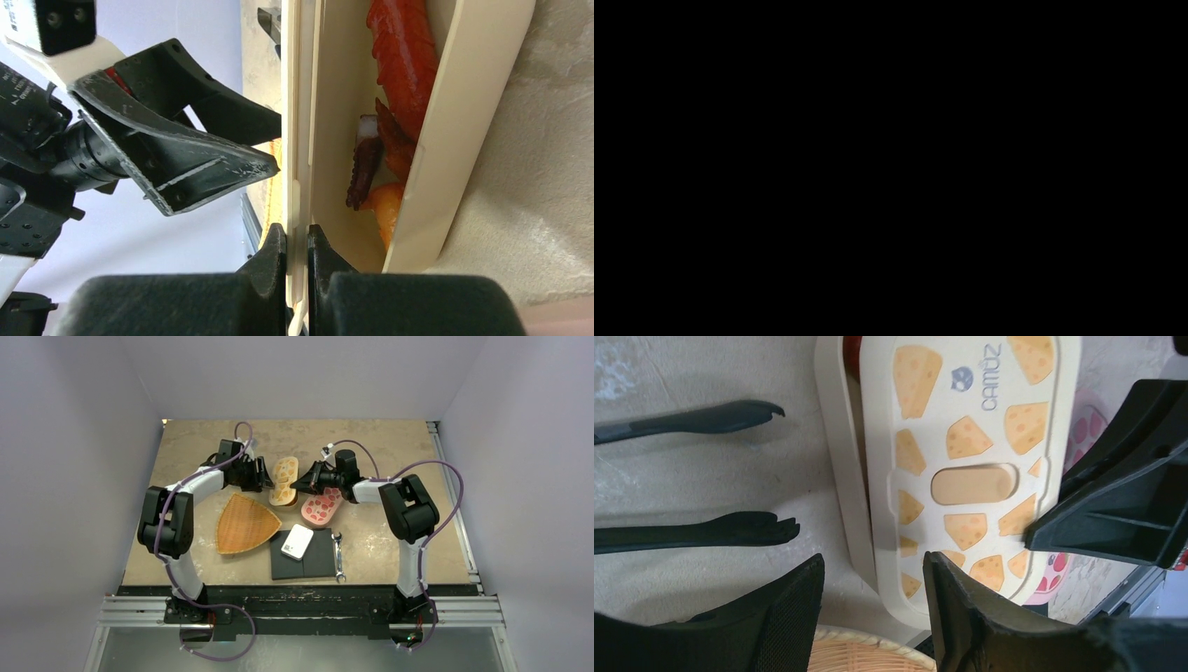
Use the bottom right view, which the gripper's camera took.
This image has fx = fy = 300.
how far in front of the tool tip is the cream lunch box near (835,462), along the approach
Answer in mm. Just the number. 59
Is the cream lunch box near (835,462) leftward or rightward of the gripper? left
